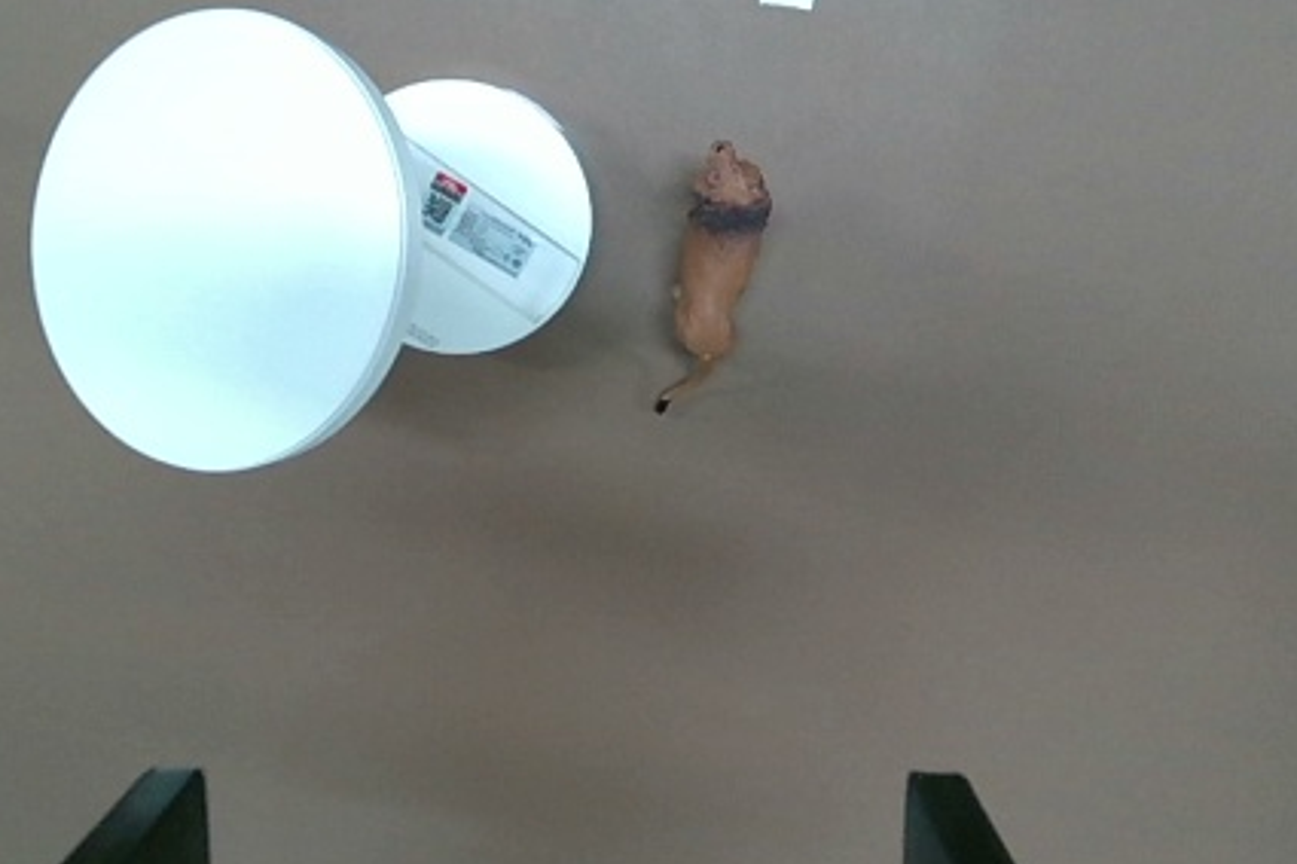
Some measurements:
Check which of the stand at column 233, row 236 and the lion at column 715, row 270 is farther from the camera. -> The lion, I'd say.
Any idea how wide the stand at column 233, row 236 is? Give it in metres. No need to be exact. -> Approximately 0.10 m.
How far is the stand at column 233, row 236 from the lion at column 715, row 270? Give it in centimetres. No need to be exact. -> The distance is about 24 cm.
